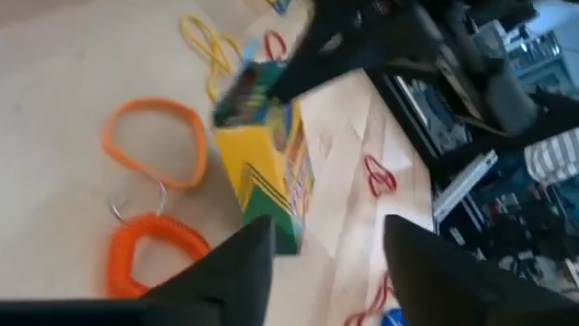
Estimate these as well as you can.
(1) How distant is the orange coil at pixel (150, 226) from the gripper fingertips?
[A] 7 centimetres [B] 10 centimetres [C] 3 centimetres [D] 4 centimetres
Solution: [B]
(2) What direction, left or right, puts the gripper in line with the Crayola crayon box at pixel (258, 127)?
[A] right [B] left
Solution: [B]
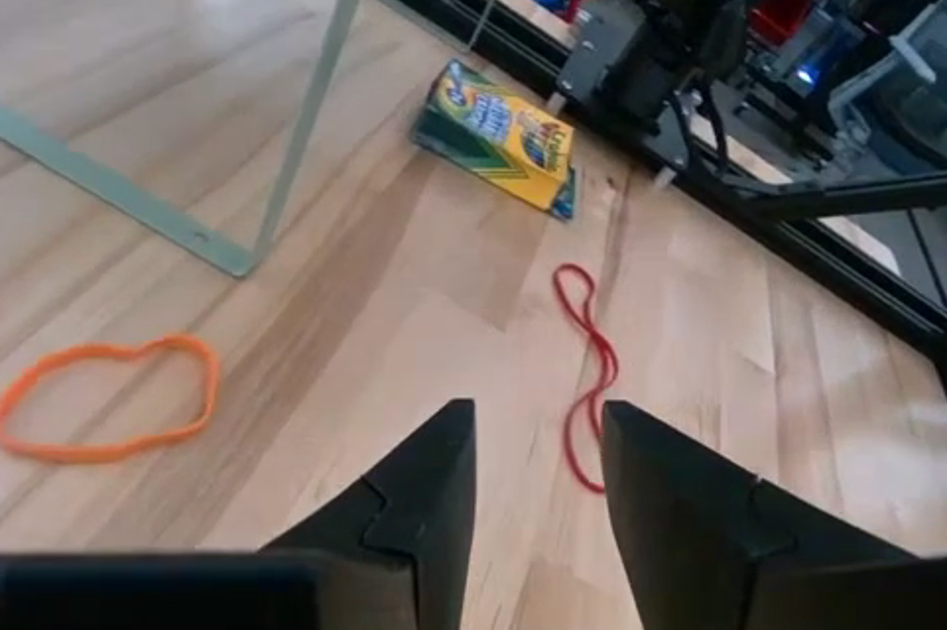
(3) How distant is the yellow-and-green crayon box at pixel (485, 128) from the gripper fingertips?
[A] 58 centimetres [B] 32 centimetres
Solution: [B]
